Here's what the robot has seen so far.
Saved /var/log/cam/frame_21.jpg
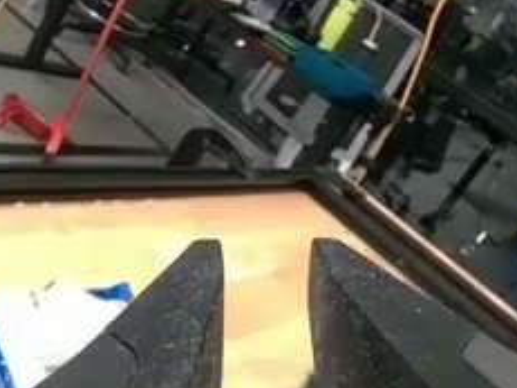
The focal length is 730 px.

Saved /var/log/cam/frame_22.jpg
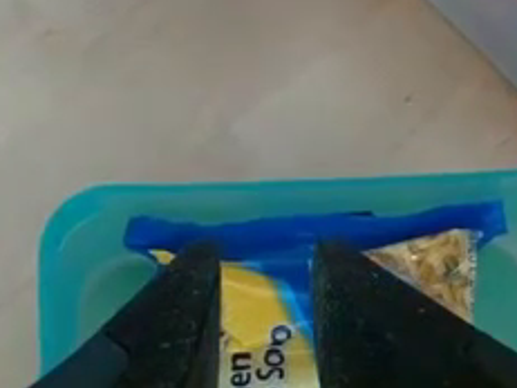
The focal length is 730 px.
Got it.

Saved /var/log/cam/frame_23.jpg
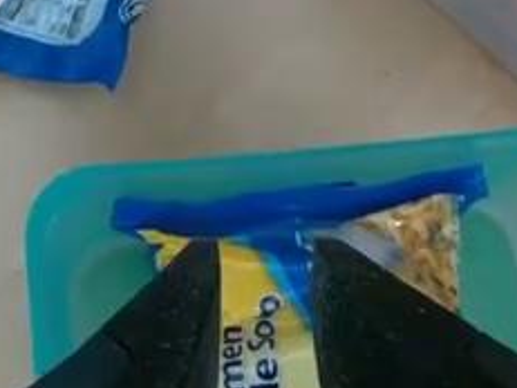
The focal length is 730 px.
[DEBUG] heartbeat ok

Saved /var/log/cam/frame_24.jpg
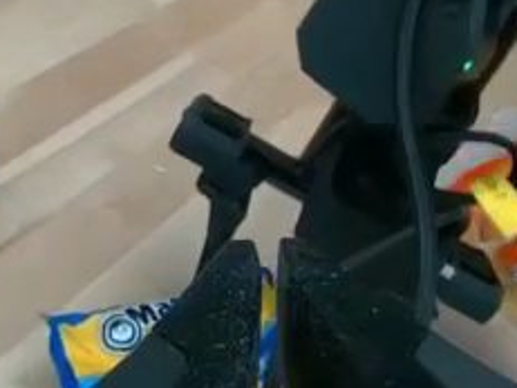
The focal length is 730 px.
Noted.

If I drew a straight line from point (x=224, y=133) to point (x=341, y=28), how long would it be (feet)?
0.3 feet.

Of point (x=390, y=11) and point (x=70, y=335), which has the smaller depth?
Point (x=390, y=11).

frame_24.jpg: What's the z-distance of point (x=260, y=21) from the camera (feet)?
2.0 feet.

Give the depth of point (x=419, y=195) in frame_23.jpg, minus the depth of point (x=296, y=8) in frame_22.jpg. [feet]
-0.2 feet.

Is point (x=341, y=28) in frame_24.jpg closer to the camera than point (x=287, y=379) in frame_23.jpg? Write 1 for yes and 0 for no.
0

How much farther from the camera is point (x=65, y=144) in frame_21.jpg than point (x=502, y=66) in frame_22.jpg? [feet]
7.1 feet.

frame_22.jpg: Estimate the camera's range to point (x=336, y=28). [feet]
1.0 feet.

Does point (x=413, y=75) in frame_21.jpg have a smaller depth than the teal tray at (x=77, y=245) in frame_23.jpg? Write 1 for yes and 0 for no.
0

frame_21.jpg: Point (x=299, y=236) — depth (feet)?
2.3 feet.

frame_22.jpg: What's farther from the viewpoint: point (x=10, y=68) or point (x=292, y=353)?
Point (x=10, y=68).

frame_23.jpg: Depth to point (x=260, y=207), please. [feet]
0.7 feet.

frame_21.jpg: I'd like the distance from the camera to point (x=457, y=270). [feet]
2.8 feet.

